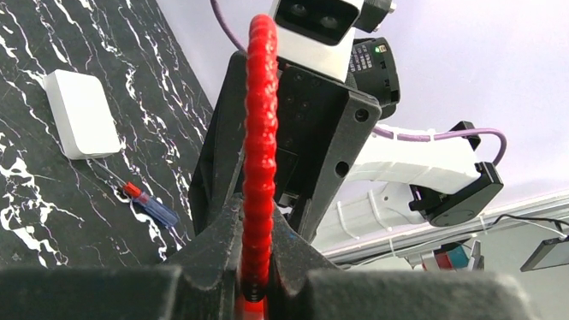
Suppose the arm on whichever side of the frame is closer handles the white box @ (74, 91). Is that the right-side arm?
no
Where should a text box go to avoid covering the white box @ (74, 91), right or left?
right
